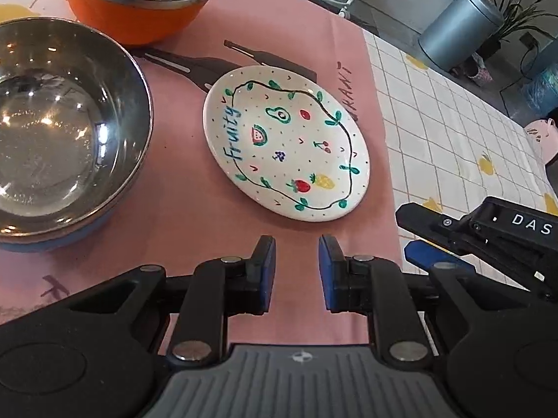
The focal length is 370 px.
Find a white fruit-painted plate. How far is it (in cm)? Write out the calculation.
Position in the image: (285, 144)
Endpoints: (205, 99), (370, 180)
Size in pixels = √((370 − 205)² + (180 − 99)²) = 184 px
Actual size ≈ 15.1 cm
Distance from the camera = focal length × actual size ÷ size in pixels = 370 × 15.1 ÷ 184 = 30.4 cm
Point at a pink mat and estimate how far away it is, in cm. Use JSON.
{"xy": [211, 220], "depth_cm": 23.6}
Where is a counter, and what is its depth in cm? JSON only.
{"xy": [448, 101], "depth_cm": 52.5}
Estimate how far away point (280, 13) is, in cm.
42.1
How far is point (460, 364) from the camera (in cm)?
5.1
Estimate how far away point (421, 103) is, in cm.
47.2
